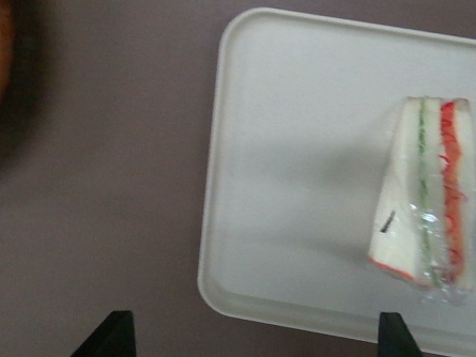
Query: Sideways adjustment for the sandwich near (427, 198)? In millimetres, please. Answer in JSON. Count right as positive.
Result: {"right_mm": 108}
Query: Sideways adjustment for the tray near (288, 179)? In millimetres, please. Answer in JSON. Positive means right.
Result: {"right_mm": 11}
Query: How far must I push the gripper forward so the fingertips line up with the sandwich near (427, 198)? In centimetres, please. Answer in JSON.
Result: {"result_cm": 13.0}
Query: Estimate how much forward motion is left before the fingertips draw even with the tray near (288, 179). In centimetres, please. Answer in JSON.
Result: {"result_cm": 19.1}
